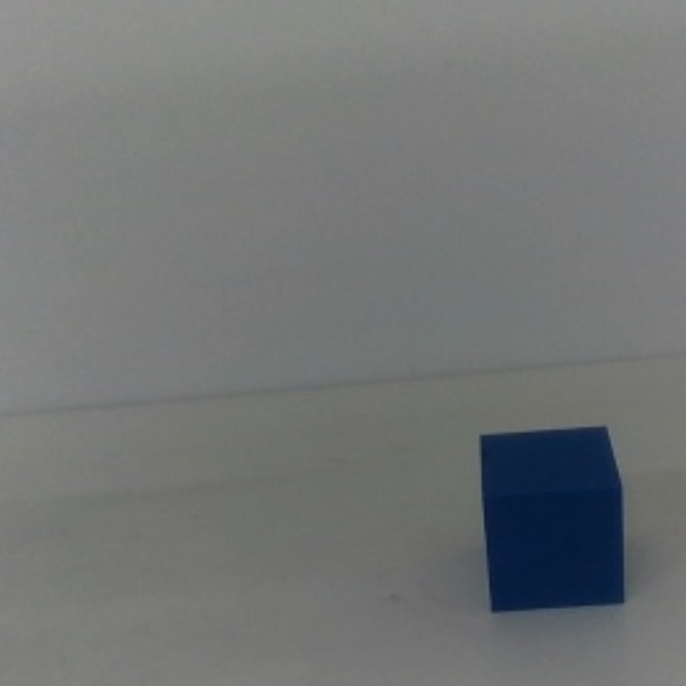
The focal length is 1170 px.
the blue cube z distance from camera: 17.0 inches
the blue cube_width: 2.0 inches
